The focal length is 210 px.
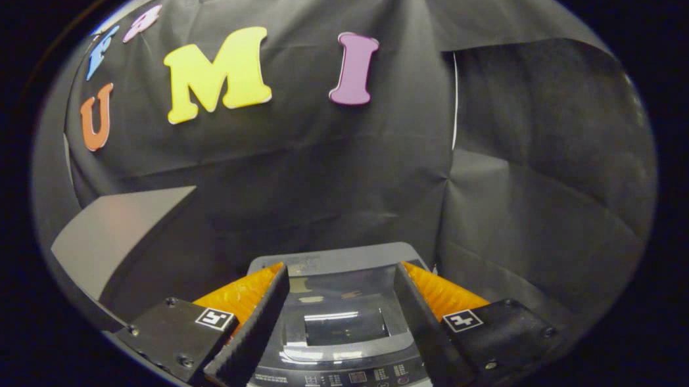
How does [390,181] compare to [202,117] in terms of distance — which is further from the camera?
[390,181]

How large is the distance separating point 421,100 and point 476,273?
70.6 centimetres

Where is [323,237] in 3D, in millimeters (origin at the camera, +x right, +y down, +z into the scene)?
(-86, 209, 858)

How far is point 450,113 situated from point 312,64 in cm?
47.1

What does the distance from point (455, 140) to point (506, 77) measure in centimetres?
32.6

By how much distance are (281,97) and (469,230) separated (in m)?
0.774

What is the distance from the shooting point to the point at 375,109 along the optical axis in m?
0.648

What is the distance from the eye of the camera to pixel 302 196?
0.745 m

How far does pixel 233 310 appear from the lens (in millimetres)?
77

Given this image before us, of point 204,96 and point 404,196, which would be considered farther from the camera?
point 404,196

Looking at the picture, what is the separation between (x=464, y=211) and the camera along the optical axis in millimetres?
636

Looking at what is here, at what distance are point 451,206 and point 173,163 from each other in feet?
3.248

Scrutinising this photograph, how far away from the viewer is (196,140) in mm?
527

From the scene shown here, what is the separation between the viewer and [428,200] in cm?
74.3

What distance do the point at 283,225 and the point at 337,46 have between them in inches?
29.15

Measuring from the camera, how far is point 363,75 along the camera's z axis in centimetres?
56.6

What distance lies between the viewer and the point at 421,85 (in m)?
0.563

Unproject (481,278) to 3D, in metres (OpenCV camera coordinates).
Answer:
(0.471, 0.347, 0.559)

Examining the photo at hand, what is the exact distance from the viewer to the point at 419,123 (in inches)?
24.73

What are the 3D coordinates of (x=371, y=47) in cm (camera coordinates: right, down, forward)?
(8.5, -52.7, 50.9)
